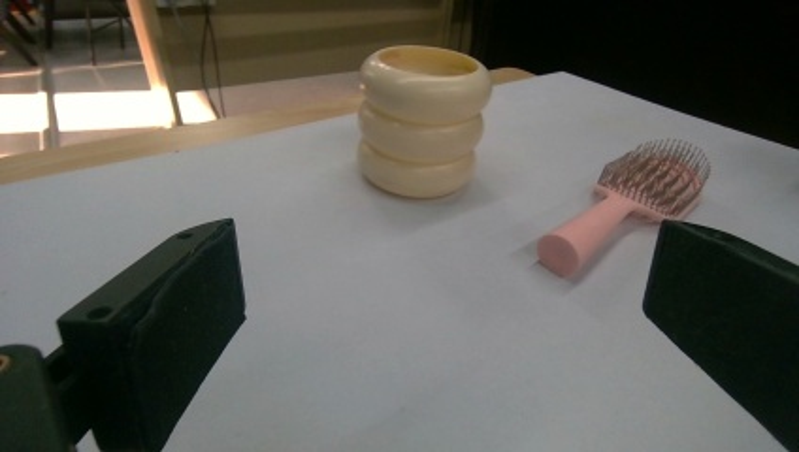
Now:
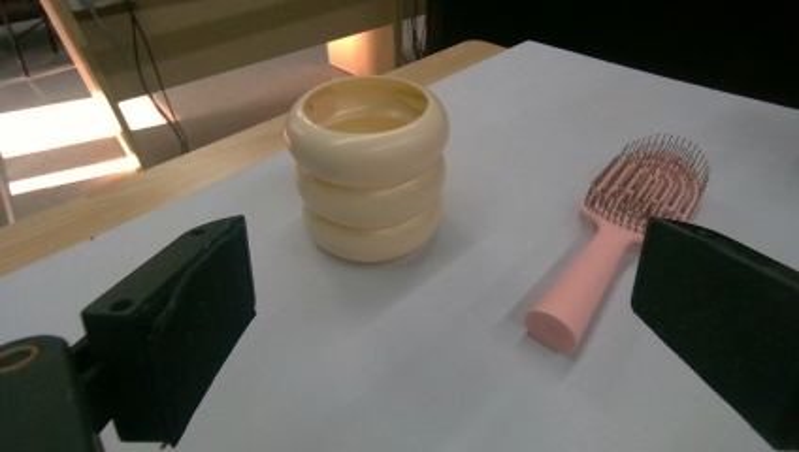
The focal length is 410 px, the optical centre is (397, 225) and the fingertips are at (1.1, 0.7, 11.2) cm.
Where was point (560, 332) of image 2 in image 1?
[567, 255]
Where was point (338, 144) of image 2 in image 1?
[402, 82]
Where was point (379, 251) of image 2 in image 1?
[417, 187]
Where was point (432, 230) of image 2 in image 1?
[463, 181]
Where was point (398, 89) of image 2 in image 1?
[452, 61]
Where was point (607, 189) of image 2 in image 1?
[618, 170]
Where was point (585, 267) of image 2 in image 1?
[593, 215]
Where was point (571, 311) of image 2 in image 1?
[578, 238]
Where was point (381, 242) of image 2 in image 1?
[420, 179]
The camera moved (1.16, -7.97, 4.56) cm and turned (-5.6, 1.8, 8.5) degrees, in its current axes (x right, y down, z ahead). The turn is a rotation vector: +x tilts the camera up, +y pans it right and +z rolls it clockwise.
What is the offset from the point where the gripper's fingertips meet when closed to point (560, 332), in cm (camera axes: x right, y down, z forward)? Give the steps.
Same point in image 1: (567, 255)
Lens distortion: small
Corrected for the turn = (567, 255) rotated by (5.6, -1.8, -8.5) degrees = (552, 191)
Shift in y = 191 - 332 = -141 px
Pixels from centre = 191 - 225 = -34 px
Depth = (focal length × move down - pixels from centre × move ahead) / shift = (410 × (-7.97) - (-34) × 4.56) / (-141) = (-3267.7 - (-155.04)) / (-141) = -3112.66 / (-141) = 22.1 cm
Right of the camera = (x - centre x) × depth / focal length = (560 - 397) × 22.1 / 410 = 8.8 cm
Down from the camera = (y - centre y) × depth / focal length = (332 - 225) × 22.1 / 410 = 5.8 cm
From the fingertips = (right, down, depth) - fingertips = (8.8, 5.8, 22.1) - (1.1, 0.7, 11.2) = (7.7, 5.1, 10.9) cm
Between the fingers? no
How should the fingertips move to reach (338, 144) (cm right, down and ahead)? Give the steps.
Same point in image 1: (402, 82)
Lens distortion: small
Corrected for the turn = (402, 82) rotated by (5.6, -1.8, -8.5) degrees = (364, 37)
Shift in y = 37 - 144 = -107 px
Pixels from centre = 37 - 225 = -188 px
Depth = (focal length × move down - pixels from centre × move ahead) / shift = (410 × (-7.97) - (-188) × 4.56) / (-107) = (-3267.7 - (-857.28)) / (-107) = -2410.42 / (-107) = 22.5 cm
Right of the camera = (x - centre x) × depth / focal length = (338 - 397) × 22.5 / 410 = -3.2 cm
Down from the camera = (y - centre y) × depth / focal length = (144 - 225) × 22.5 / 410 = -4.4 cm
From the fingertips = (right, down, depth) - fingertips = (-3.2, -4.4, 22.5) - (1.1, 0.7, 11.2) = (-4.3, -5.1, 11.3) cm
Between the fingers? no
